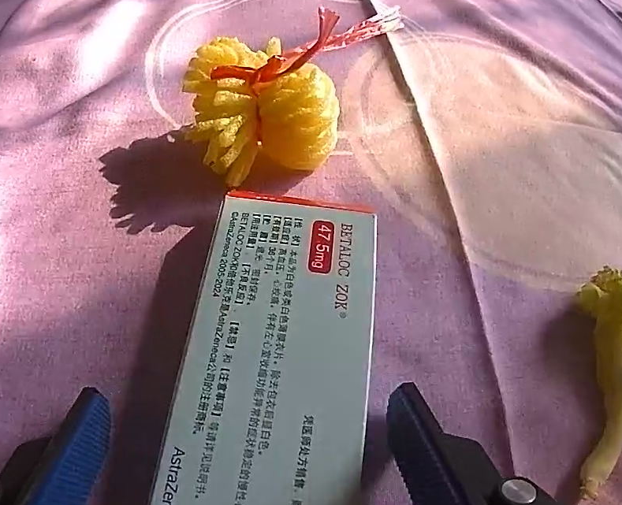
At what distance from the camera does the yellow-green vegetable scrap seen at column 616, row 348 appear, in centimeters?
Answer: 12.8
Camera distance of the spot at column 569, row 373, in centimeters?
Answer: 13.3
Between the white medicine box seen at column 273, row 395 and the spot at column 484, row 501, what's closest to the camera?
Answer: spot at column 484, row 501
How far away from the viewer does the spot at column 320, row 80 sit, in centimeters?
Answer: 14.9
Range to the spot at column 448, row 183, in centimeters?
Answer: 17.5
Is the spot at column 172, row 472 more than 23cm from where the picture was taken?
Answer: no
